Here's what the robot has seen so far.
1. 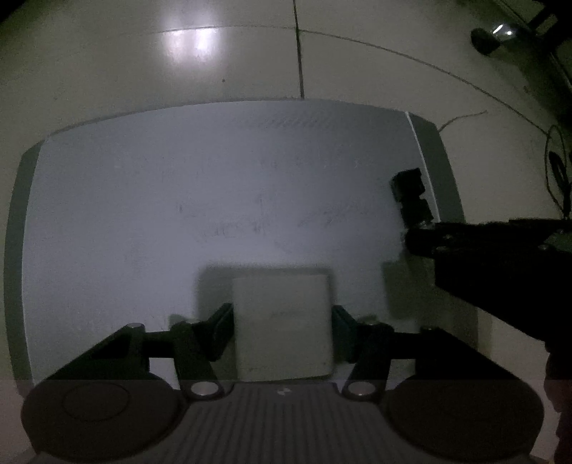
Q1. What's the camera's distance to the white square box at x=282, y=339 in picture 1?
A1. Roughly 14.6 cm from the viewpoint.

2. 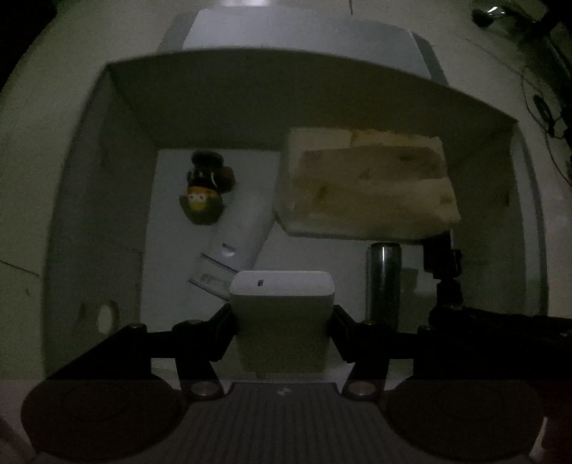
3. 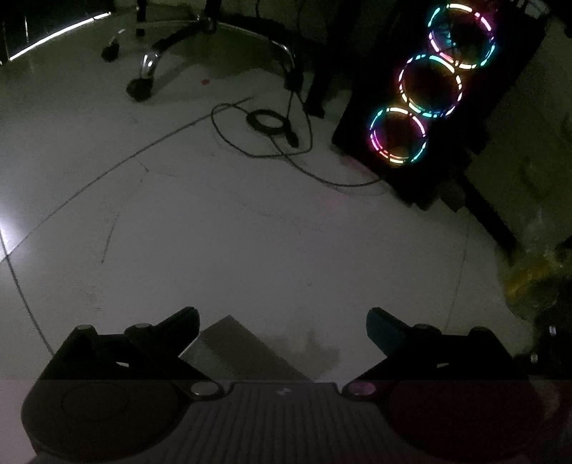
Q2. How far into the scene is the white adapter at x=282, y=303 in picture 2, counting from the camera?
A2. 12.6 cm.

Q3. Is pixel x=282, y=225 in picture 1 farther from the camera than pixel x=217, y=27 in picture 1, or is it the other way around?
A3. My answer is pixel x=217, y=27 in picture 1.

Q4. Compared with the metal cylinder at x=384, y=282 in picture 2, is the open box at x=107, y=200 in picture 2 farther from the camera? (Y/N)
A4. N

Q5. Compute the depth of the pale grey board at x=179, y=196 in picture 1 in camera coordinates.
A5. Somewhere near 18.0 cm.

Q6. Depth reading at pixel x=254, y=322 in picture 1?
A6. Approximately 14.7 cm.

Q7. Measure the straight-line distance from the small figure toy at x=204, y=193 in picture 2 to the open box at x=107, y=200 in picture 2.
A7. Around 8.9 cm.

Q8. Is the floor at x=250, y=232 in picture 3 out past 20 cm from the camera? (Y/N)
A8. Y

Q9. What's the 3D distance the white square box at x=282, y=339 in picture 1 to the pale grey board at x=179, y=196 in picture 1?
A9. About 12.1 cm apart.

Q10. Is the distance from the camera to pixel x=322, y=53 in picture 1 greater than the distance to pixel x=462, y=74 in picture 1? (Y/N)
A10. N

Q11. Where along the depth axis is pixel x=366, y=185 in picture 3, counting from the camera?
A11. 50.3 cm from the camera.

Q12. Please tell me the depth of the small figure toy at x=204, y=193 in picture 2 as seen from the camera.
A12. About 23.5 cm.

